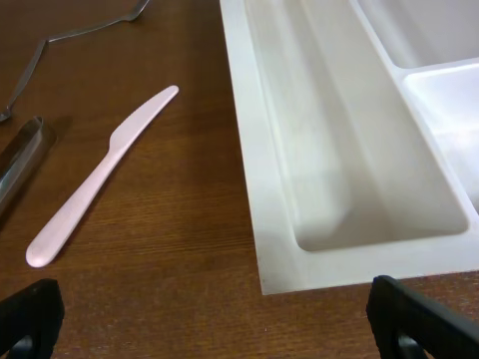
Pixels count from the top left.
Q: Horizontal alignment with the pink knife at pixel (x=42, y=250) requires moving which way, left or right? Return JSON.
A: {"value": "left"}
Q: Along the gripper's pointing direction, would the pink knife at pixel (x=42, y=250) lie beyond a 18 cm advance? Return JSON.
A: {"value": false}
